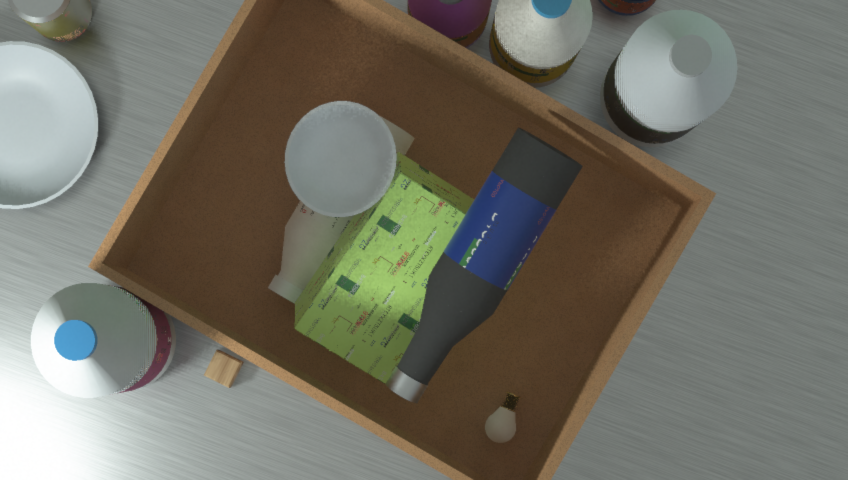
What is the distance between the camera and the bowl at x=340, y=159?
The camera is 2.01 m from the bowl at x=340, y=159.
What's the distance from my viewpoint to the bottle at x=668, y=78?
Looks like 1.83 m.
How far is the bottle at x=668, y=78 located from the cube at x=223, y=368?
~0.49 m
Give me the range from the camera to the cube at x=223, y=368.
I'd estimate 2.08 m.
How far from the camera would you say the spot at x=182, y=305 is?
Approximately 2.02 m.
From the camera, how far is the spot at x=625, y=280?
2.10 m, roughly.
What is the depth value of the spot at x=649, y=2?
It's 2.05 m away.
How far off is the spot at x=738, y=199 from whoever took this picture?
Somewhere near 2.11 m.
